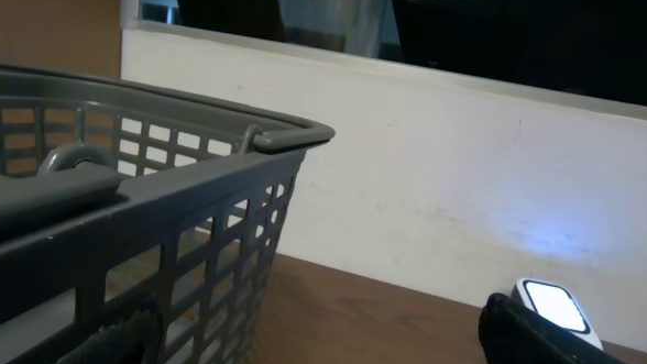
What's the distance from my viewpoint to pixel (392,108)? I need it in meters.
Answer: 0.585 meters
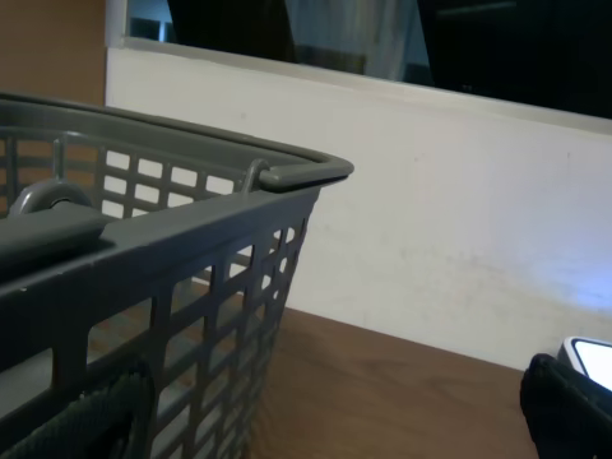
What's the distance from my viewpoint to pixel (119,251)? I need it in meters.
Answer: 0.089 meters
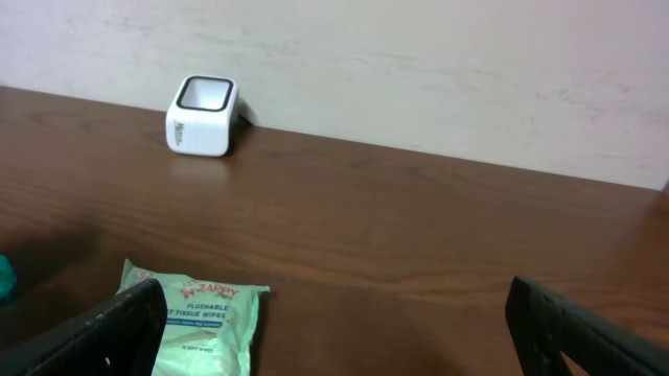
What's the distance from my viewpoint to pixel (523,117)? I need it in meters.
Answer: 0.566 meters
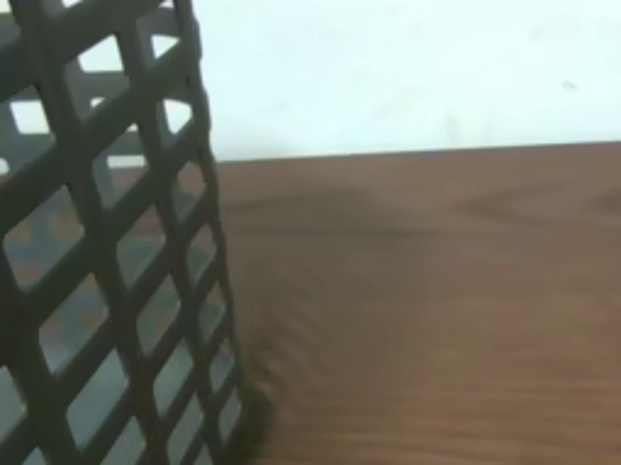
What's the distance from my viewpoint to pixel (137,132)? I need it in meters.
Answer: 0.226 meters
